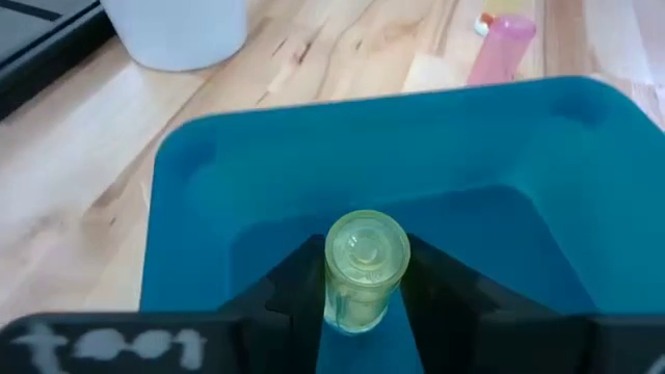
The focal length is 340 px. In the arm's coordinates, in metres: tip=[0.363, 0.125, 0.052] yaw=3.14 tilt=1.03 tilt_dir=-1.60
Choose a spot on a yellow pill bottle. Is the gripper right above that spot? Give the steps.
Yellow pill bottle: at (363, 267)
Going straight down, the gripper lands at: (366, 249)
Error right in the picture ≈ -0.004 m
Error up in the picture ≈ -0.014 m
Picture right, in the arm's axes = (cos(yaw), sin(yaw)) = (cos(3.14), sin(3.14)) = (-1.000, 0.002)
Picture up, in the arm's axes = (-sin(yaw), cos(yaw)) = (-0.002, -1.000)
Move = error right * picture right + error up * picture up = -0.004 * (-1.000, 0.002) + (-0.014) * (-0.002, -1.000) = (0.004, 0.014) m
Goal = tip + move = (0.363, 0.125) + (0.004, 0.014) = (0.367, 0.139) m
Distance to move = sqrt(0.004^2 + 0.014^2) = 0.015 m
Lined up (within 0.02 m)? 0.015 < 0.02, so yes
